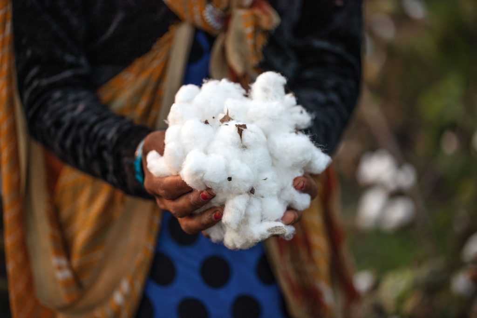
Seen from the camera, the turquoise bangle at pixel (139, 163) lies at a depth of 70.6 cm.
